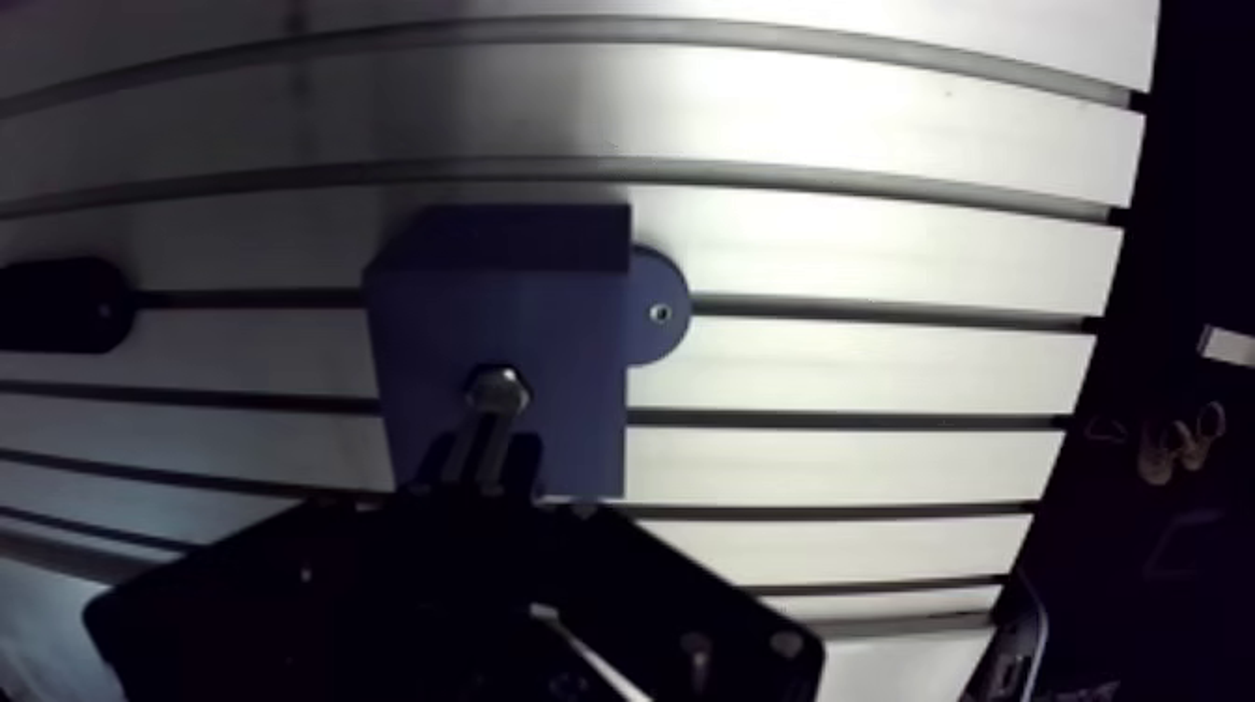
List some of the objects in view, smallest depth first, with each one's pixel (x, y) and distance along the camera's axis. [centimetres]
black plastic part: [84, 305]; 25.7 cm
brown shoe: [1211, 422]; 126.0 cm
brown shoe: [1160, 449]; 133.6 cm

